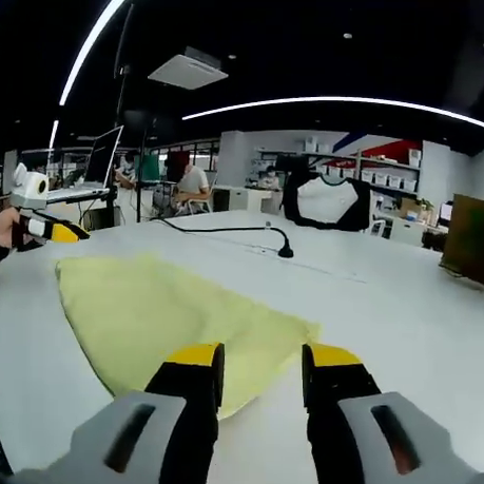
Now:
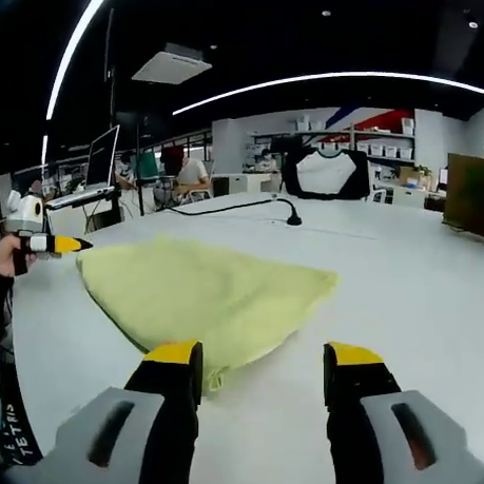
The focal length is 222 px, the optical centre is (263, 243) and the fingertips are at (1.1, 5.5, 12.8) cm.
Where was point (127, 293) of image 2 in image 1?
[99, 317]
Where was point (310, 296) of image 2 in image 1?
[287, 350]
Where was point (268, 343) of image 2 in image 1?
[231, 404]
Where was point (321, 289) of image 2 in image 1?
[300, 342]
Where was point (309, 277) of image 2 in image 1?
[289, 327]
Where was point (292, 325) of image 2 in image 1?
[261, 384]
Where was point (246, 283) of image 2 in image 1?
[224, 325]
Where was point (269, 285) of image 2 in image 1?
[248, 330]
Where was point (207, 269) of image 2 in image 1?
[186, 300]
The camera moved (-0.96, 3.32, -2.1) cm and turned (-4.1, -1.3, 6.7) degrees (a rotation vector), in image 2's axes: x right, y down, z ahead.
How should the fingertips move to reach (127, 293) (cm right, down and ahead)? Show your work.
Same point in image 1: (99, 317)
Lens distortion: too large to triangulate
Depth by eye ~ 24.0 cm
Right of the camera ~ -17.5 cm
Down from the camera ~ 6.4 cm
Offset = (right, down, depth) - fingertips = (-17.5, 6.4, 24.0) - (1.1, 5.5, 12.8) = (-18.6, 0.9, 11.2) cm
Between the fingers? no
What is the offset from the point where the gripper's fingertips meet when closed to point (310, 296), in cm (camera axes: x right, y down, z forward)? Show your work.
Same point in image 1: (287, 350)
Lens distortion: too large to triangulate
Depth by eye ~ 24.1 cm
Right of the camera ~ 5.3 cm
Down from the camera ~ 6.0 cm
Offset = (right, down, depth) - fingertips = (5.3, 6.0, 24.1) - (1.1, 5.5, 12.8) = (4.2, 0.5, 11.3) cm
Between the fingers? no
